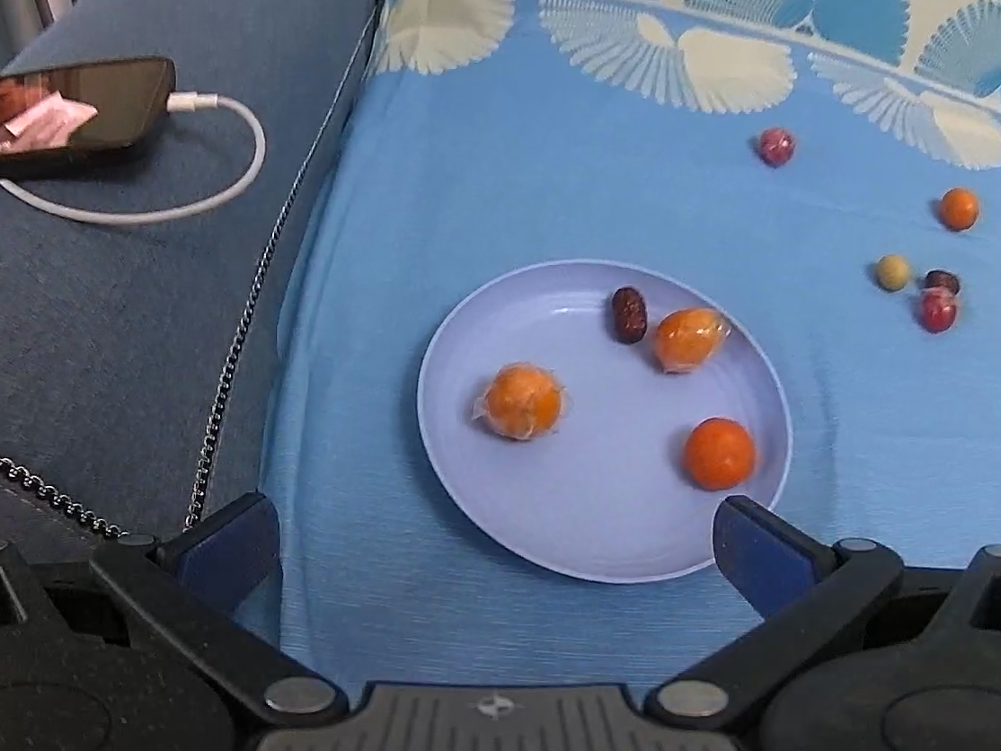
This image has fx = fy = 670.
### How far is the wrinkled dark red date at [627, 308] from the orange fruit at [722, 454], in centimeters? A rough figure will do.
11 centimeters

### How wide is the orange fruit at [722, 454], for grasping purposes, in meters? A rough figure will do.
0.04 meters

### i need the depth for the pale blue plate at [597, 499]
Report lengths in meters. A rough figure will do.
0.32 meters

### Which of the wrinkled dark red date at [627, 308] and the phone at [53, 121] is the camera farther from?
The wrinkled dark red date

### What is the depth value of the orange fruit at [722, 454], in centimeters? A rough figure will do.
31 centimeters

